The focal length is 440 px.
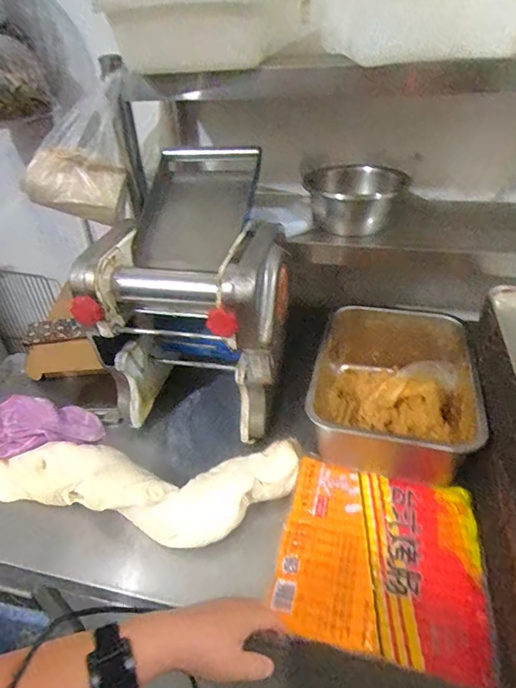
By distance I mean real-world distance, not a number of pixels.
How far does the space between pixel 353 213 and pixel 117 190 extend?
1.440ft

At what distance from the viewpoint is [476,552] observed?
59.8 cm

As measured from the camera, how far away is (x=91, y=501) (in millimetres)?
690

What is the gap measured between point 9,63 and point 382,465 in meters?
1.20

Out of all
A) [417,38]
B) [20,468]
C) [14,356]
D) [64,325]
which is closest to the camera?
[417,38]

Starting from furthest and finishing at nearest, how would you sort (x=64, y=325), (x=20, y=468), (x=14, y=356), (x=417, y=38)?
(x=14, y=356)
(x=64, y=325)
(x=20, y=468)
(x=417, y=38)

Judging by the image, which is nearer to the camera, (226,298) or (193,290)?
(226,298)

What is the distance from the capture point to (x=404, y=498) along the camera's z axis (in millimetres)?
672

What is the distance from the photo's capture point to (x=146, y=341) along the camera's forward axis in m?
0.82

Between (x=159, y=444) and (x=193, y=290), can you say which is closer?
(x=193, y=290)

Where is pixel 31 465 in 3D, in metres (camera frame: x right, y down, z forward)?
(-0.387, 0.208, 0.746)

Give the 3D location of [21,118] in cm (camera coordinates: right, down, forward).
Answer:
(-55.6, -53.0, 102.5)

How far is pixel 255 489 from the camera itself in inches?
27.05

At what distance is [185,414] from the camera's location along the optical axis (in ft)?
2.84

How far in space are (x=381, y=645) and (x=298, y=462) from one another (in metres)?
0.27

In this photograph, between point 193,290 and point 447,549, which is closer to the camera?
point 447,549

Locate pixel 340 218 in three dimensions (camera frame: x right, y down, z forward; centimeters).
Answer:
(15.7, -24.1, 83.2)

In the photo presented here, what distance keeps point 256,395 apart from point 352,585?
31.7 cm

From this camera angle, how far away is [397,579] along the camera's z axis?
0.57 meters

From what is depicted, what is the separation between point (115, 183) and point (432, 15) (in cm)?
54.7

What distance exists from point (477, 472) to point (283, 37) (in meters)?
0.86

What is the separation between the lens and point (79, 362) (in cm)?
96.4

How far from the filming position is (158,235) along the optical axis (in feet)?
2.62
